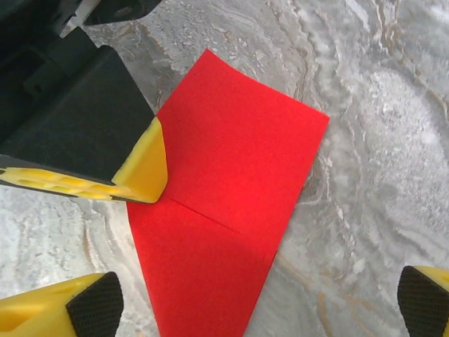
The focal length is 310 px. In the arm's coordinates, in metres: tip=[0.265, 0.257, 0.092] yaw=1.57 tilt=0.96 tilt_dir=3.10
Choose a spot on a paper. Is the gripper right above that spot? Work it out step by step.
Paper: at (227, 191)
Spot straight below the gripper: (251, 308)
Offset right in the image ≈ -0.014 m
Offset up in the image ≈ 0.062 m
Image right, in the arm's axes = (cos(yaw), sin(yaw)) = (cos(1.57), sin(1.57)) = (0.001, 1.000)
Image up, in the arm's axes = (-sin(yaw), cos(yaw)) = (-1.000, 0.001)
Move = offset right × image right + offset up × image up = -0.014 × (0.001, 1.000) + 0.062 × (-1.000, 0.001) = (-0.062, -0.014) m
Target = tip + move = (0.265, 0.257) + (-0.062, -0.014) = (0.203, 0.243) m
Distance to move = √((-0.062)² + (-0.014)²) = 0.064 m
Lined up (within 0.02 m)? 0.064 ≥ 0.02, so no
